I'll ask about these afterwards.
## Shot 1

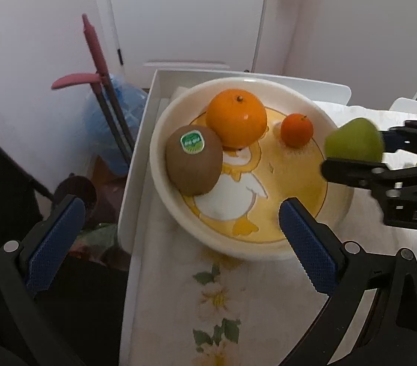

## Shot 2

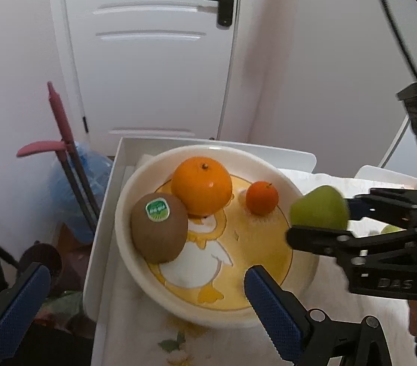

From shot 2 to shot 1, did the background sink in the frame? no
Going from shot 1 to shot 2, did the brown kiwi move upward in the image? no
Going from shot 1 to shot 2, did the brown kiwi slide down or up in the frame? down
